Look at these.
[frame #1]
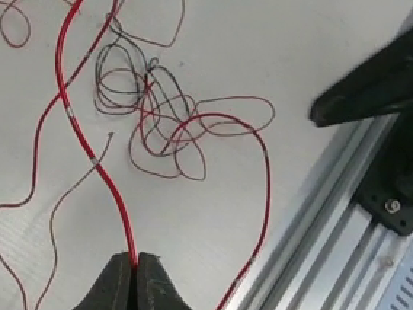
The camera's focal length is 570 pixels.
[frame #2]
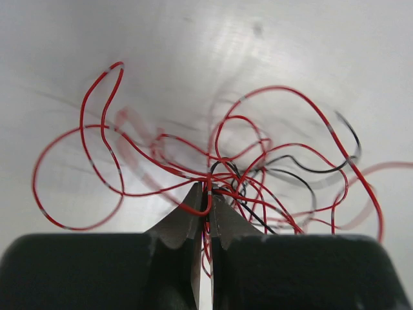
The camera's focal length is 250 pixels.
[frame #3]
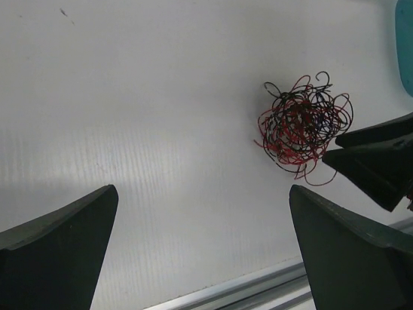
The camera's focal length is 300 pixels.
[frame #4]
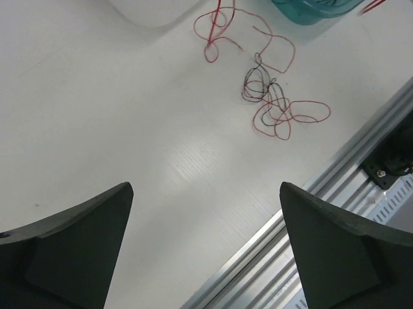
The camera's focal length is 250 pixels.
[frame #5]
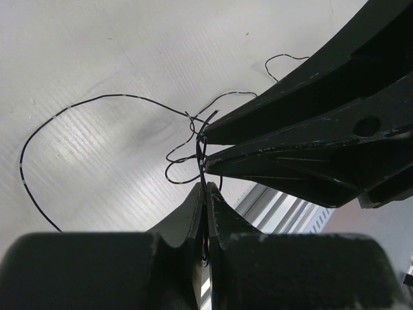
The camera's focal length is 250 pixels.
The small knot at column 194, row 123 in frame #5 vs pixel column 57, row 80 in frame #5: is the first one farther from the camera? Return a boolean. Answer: True
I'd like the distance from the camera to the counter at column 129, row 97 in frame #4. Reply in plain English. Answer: 41.5 centimeters or so.
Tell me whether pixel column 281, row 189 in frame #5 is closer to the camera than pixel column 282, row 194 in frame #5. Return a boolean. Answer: True
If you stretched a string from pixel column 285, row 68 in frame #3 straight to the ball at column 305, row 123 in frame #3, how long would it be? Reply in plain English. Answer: About 8.2 centimeters.
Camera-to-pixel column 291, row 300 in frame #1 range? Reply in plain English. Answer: Maybe 52.1 centimeters.
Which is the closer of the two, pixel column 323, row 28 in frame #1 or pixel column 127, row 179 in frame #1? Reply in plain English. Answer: Should be pixel column 127, row 179 in frame #1.
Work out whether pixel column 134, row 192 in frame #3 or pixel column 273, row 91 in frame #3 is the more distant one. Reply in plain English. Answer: Pixel column 273, row 91 in frame #3 is the more distant one.
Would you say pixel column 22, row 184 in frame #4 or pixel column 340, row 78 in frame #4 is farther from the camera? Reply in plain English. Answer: Pixel column 340, row 78 in frame #4, I'd say.
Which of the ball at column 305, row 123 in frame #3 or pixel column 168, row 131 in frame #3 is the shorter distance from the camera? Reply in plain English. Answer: Pixel column 168, row 131 in frame #3 is closest.
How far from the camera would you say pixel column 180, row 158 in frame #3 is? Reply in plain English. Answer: Estimated at 30.0 centimeters.
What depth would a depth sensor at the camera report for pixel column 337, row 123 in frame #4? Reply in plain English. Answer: 46.2 centimeters or so.
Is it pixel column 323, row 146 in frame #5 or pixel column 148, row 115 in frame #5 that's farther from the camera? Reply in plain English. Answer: Pixel column 148, row 115 in frame #5, it's more distant.
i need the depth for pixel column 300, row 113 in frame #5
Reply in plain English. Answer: Roughly 13.3 centimeters.
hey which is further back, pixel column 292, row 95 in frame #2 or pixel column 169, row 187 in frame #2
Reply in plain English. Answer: Probably pixel column 169, row 187 in frame #2.
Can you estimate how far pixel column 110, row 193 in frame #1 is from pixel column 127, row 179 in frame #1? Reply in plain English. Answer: roughly 2.0 centimeters
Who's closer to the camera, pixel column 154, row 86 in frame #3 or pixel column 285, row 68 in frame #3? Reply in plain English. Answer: Pixel column 154, row 86 in frame #3 is closer to the camera.
